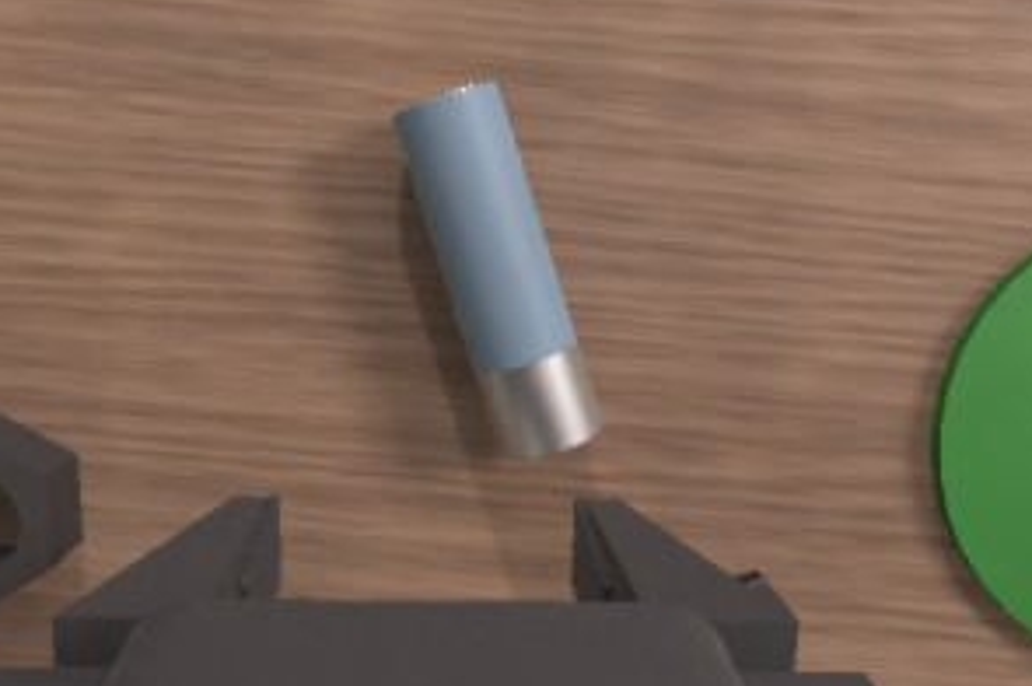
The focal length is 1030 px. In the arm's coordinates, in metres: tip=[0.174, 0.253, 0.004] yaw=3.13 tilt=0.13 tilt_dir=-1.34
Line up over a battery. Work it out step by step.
Battery: at (498, 271)
Spot straight below the gripper: (434, 468)
Gap right in the image ≈ 0.013 m
Gap up in the image ≈ 0.043 m
Image right, in the arm's axes = (cos(yaw), sin(yaw)) = (cos(3.13), sin(3.13)) = (-1.000, 0.012)
Image up, in the arm's axes = (-sin(yaw), cos(yaw)) = (-0.012, -1.000)
Move = gap right × image right + gap up × image up = 0.013 × (-1.000, 0.012) + 0.043 × (-0.012, -1.000) = (-0.014, -0.043) m
Target = tip + move = (0.174, 0.253) + (-0.014, -0.043) = (0.160, 0.210) m
Length of the move = √((-0.014)² + (-0.043)²) = 0.045 m
Lined up to begin with (within 0.02 m)? 0.045 ≥ 0.02, so no
